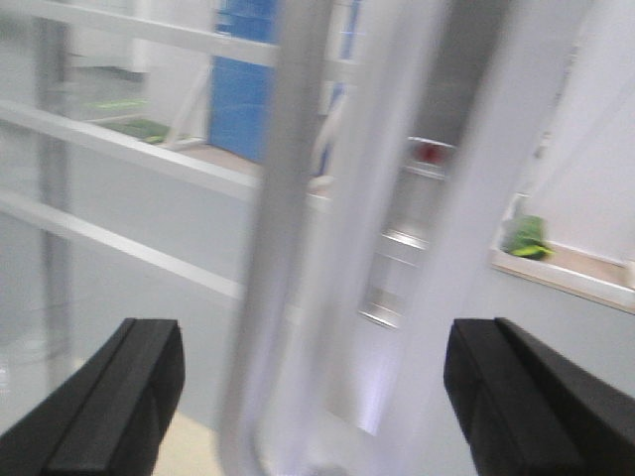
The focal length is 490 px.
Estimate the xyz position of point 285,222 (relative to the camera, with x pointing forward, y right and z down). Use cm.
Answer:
(23.2, -1.5, 0.1)

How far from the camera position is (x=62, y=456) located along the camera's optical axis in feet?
0.246

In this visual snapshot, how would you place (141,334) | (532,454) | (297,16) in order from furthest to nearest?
(297,16) > (141,334) > (532,454)

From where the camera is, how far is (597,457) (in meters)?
0.075

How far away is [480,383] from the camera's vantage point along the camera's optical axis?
0.334 feet

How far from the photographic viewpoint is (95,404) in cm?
8.7

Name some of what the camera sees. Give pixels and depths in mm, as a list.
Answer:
- blurred handle [289, 249]: 238 mm

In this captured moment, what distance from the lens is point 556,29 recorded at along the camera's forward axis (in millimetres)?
199

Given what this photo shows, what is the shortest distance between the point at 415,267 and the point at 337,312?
0.046 metres

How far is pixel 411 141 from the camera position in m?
0.230

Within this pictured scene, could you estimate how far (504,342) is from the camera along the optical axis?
111 mm

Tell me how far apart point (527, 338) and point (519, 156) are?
0.128 m

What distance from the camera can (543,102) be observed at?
0.689ft

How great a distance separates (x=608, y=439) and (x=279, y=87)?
7.17 inches

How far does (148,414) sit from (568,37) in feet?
0.663

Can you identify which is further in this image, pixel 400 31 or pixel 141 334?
pixel 400 31

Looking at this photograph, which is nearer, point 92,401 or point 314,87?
point 92,401

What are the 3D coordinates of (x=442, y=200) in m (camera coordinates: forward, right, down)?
(0.226, 0.057, -0.009)
